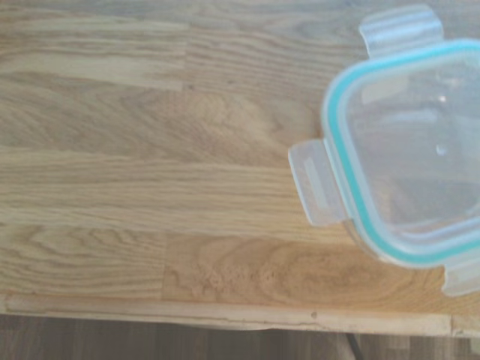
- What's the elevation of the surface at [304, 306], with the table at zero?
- 0.0 centimetres
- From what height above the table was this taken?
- 30.2 centimetres
